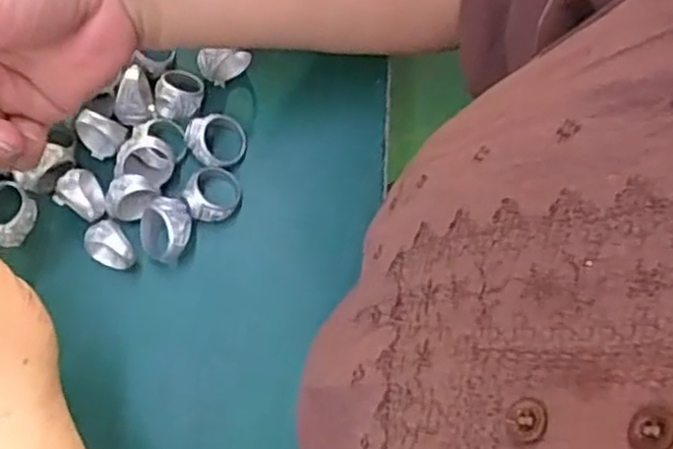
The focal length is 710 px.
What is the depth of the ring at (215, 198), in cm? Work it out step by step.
Edges: (182, 195), (242, 195)
Real span ≈ 2.9 cm
Span in the image = 242 - 182 = 60 px
Depth = focal length × real span / span in the image = 710 × 2.9 / 60 = 34.3 cm
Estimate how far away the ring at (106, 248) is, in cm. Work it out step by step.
Edges: (94, 223), (125, 270)
Real span ≈ 2.7 cm
Span in the image = √((125 - 94)² + (270 - 223)²) = 56 px
Depth = focal length × real span / span in the image = 710 × 2.7 / 56 = 34.2 cm
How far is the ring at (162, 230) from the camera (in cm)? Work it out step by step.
Edges: (165, 196), (165, 264)
Real span ≈ 3.2 cm
Span in the image = 264 - 196 = 68 px
Depth = focal length × real span / span in the image = 710 × 3.2 / 68 = 33.4 cm
